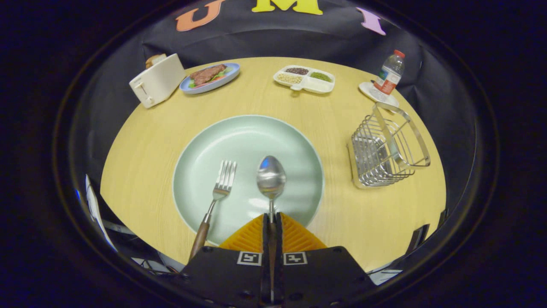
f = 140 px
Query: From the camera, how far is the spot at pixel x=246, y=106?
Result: around 25 centimetres
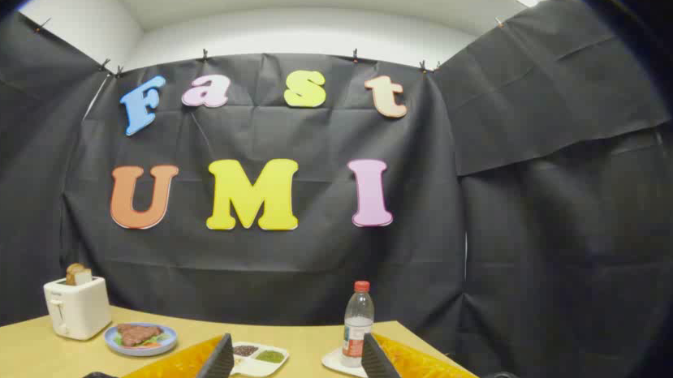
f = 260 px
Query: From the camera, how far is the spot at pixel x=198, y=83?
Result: around 97 centimetres
